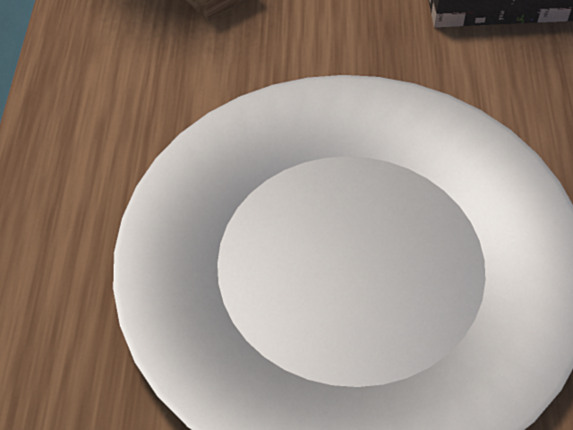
### Tell me whether pixel (365,185) is closer to the camera than pixel (180,394).
no

### Tell me whether pixel (465,177) is closer to the camera than pixel (489,21).
yes

### please estimate depth for the plate located at (352,265)
Round it.
45 centimetres

### Tell me the distance between pixel (465,177) and the plate located at (352,265). Round it.
8 centimetres

### Tell me the distance between the camera and pixel (196,282). Round it.
45 centimetres

